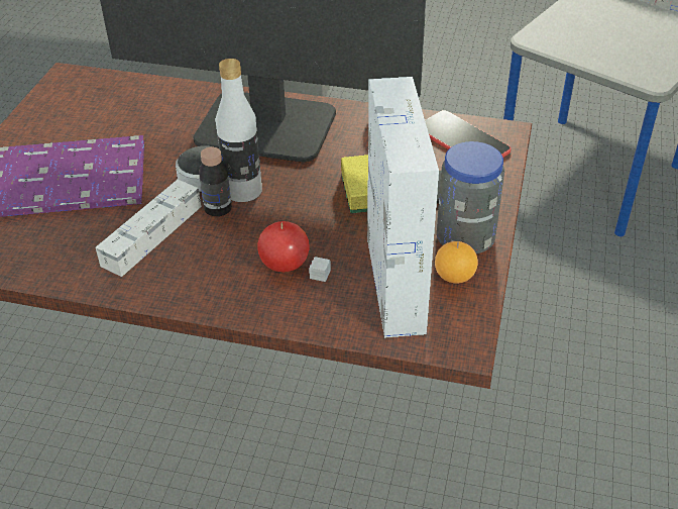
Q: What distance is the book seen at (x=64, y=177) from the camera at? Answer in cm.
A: about 147cm
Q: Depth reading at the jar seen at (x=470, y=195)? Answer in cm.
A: about 126cm
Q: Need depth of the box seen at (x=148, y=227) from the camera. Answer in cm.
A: about 134cm
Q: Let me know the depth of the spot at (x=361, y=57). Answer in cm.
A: about 144cm
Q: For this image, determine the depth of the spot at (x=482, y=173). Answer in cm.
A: about 124cm
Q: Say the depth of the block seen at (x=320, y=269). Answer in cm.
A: about 129cm
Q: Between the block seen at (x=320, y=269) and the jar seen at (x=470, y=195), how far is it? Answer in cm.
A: about 23cm
